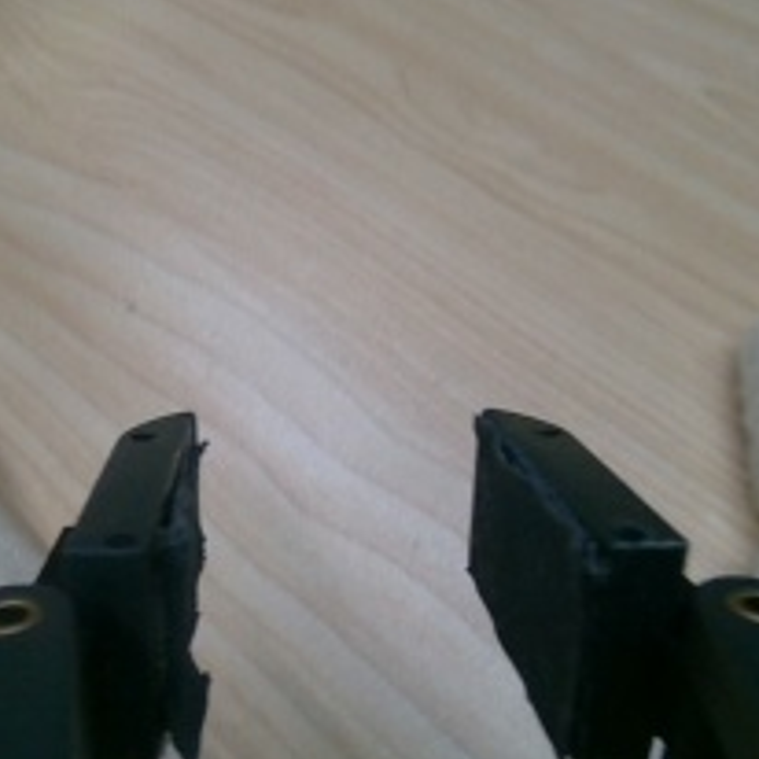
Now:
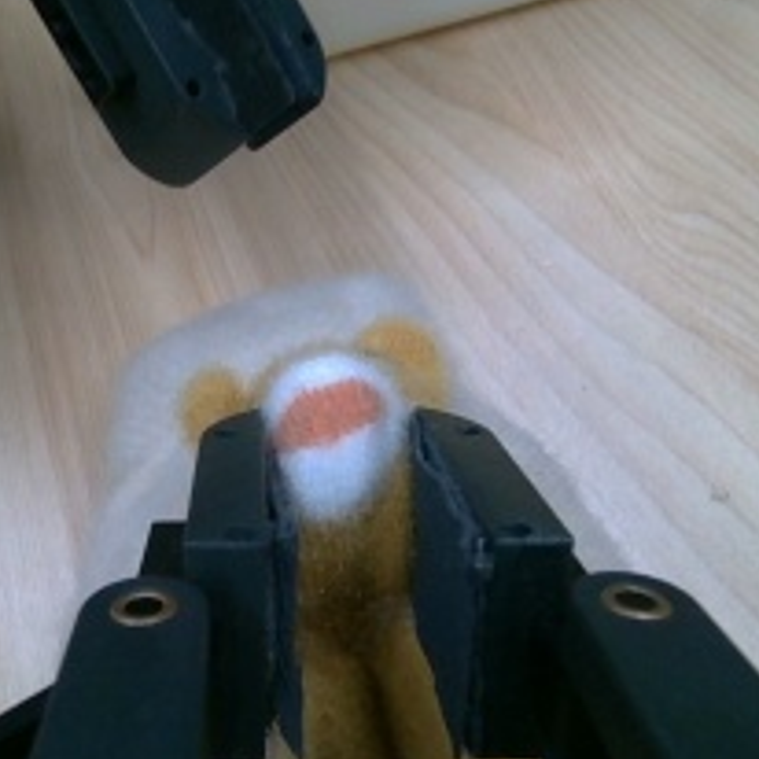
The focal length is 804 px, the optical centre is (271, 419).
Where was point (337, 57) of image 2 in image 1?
out of view
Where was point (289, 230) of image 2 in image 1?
out of view
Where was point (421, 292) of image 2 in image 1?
out of view
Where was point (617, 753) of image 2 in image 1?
on the gripper
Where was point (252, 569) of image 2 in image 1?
on the gripper
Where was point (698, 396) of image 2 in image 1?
[108, 232]
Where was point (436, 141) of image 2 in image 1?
out of view
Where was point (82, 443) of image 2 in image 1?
out of view
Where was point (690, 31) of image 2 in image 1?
out of view
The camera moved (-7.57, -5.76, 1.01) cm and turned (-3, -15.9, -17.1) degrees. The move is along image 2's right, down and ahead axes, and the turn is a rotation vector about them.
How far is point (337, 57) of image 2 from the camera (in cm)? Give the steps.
In image 1: out of view, so can't triangulate
Estimated depth ≈ 29.1 cm
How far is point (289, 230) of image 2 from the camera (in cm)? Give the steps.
In image 1: out of view, so can't triangulate
Estimated depth ≈ 24.9 cm
